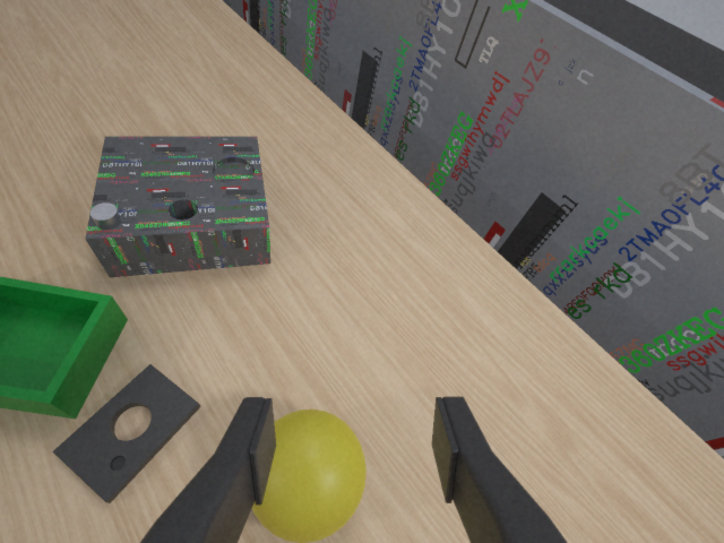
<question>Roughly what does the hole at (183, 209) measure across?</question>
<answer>0.022 m</answer>
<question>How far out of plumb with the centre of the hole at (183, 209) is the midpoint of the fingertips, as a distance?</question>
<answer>0.224 m</answer>
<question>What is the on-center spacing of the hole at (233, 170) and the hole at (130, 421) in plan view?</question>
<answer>0.209 m</answer>
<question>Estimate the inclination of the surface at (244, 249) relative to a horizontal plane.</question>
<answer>90 deg</answer>
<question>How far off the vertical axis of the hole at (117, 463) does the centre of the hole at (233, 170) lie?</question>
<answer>0.234 m</answer>
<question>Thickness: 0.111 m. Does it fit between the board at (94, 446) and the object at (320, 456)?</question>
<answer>no</answer>
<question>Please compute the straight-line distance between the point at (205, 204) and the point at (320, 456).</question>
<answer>0.218 m</answer>
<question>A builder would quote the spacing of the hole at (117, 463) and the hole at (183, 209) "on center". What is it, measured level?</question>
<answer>0.179 m</answer>
